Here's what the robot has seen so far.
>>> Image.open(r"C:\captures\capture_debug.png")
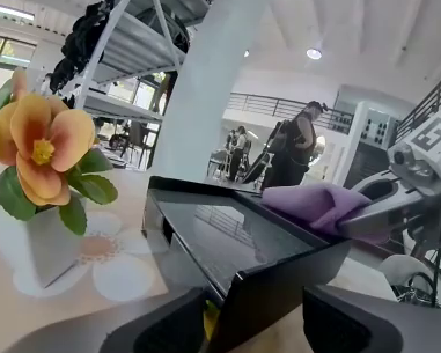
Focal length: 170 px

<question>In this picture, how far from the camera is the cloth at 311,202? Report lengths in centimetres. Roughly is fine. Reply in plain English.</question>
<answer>Estimated at 19 cm.</answer>
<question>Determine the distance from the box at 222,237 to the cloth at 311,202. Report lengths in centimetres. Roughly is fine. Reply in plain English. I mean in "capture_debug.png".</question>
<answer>They're about 12 cm apart.</answer>
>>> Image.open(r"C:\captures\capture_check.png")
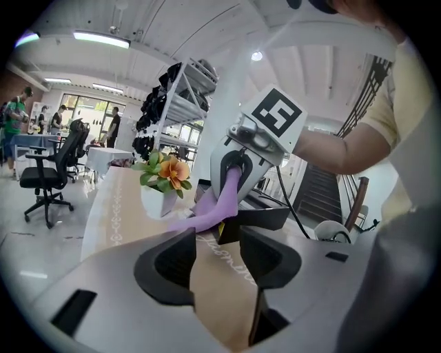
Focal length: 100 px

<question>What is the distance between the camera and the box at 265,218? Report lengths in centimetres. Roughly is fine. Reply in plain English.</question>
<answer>Estimated at 23 cm.</answer>
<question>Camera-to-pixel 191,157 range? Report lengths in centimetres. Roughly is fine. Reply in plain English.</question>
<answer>I'd say 353 cm.</answer>
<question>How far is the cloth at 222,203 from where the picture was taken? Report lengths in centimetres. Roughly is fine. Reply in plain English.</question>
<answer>Close to 13 cm.</answer>
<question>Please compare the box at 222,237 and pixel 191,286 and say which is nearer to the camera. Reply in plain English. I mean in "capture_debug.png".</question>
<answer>The closer one is pixel 191,286.</answer>
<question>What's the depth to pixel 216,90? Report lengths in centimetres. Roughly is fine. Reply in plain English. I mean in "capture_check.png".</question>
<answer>I'd say 101 cm.</answer>
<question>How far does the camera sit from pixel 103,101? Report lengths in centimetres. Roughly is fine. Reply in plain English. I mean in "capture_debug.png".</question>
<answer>Somewhere near 79 cm.</answer>
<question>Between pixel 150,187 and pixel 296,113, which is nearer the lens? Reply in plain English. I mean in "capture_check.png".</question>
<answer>The nearer one is pixel 296,113.</answer>
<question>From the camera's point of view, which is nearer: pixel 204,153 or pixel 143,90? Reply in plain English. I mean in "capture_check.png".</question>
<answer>Pixel 204,153, I think.</answer>
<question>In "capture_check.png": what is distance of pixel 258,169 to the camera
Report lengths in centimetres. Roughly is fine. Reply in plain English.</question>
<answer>About 17 cm.</answer>
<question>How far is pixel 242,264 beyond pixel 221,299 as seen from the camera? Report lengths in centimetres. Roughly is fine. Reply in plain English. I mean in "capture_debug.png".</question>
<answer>Around 3 cm deeper.</answer>
